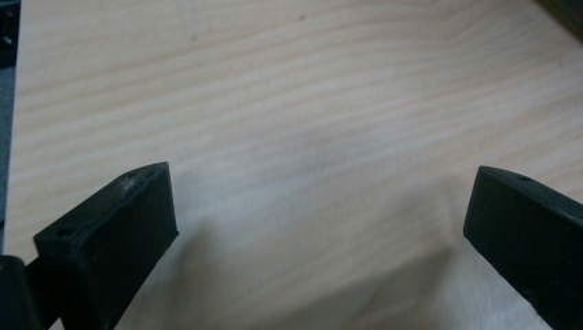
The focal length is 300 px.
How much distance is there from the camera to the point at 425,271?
0.099m

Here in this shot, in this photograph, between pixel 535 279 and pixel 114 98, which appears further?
pixel 114 98

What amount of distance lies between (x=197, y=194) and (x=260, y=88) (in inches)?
2.13

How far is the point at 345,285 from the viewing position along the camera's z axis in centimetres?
9.8

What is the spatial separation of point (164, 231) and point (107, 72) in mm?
97

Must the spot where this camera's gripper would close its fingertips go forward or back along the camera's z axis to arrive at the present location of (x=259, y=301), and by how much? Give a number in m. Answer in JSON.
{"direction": "back", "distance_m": 0.017}

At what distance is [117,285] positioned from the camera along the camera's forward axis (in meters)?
0.064

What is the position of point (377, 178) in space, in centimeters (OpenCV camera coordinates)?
(3.3, 0.5, 11.4)

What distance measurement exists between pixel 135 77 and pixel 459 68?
0.149m

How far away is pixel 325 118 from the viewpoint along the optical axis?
12.6 cm

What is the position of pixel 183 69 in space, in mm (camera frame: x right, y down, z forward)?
(-50, -44, 138)

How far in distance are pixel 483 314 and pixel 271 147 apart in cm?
9.1

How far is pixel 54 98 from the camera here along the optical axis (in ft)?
0.430

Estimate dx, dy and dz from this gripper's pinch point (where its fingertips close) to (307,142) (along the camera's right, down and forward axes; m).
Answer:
(-0.003, -0.017, 0.007)

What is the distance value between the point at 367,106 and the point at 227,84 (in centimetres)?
6.3

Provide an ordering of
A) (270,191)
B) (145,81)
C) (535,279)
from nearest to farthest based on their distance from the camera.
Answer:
(535,279) → (270,191) → (145,81)

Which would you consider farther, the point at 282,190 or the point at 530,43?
the point at 530,43

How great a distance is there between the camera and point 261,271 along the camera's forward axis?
10.0cm

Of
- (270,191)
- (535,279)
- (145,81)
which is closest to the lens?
(535,279)

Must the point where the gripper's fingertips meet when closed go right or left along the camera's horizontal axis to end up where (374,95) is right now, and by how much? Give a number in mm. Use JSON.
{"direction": "right", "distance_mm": 27}

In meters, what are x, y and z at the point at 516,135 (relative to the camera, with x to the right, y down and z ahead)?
(0.092, -0.012, 0.121)

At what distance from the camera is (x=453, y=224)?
106 millimetres

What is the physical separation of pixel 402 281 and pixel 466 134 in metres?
0.067

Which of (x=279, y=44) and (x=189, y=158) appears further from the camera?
(x=279, y=44)

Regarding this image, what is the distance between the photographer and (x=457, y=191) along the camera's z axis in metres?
0.111

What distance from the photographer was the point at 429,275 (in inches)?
3.88

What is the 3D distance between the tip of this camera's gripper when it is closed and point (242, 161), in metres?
0.030
